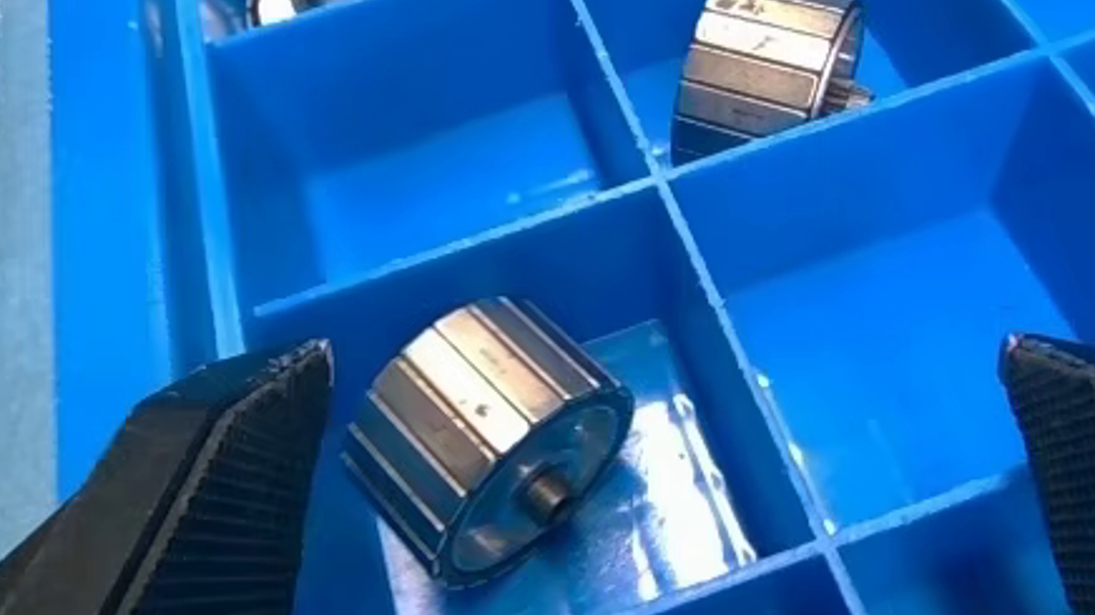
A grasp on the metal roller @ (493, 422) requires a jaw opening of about 3 cm.
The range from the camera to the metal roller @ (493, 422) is 12 cm.
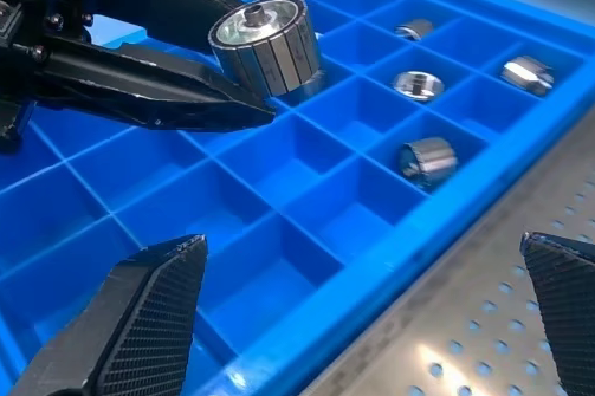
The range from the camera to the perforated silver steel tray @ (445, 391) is 21 cm.
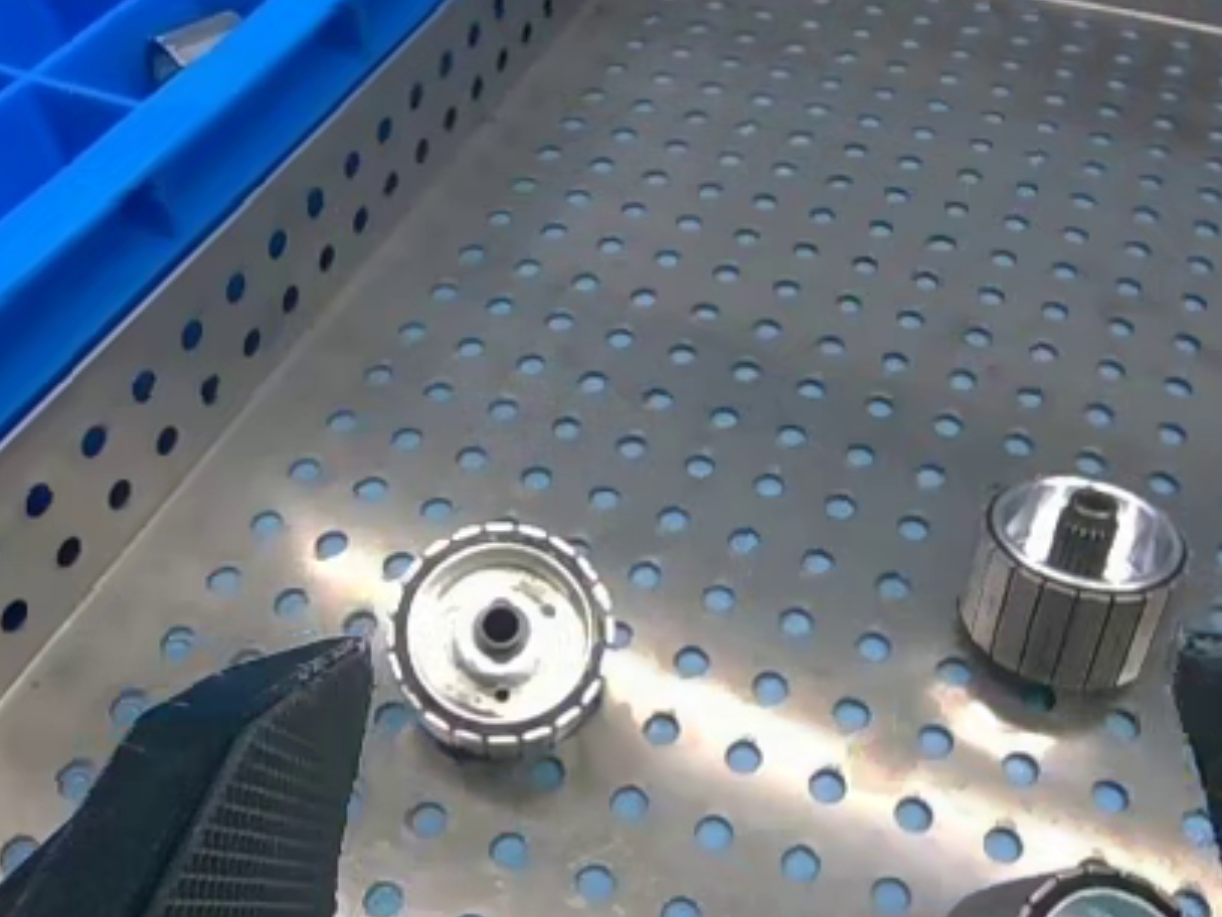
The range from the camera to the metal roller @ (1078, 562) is 23 cm.
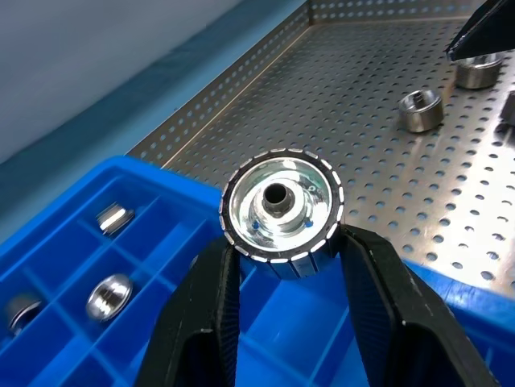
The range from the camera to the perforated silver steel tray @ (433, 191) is 25 cm.
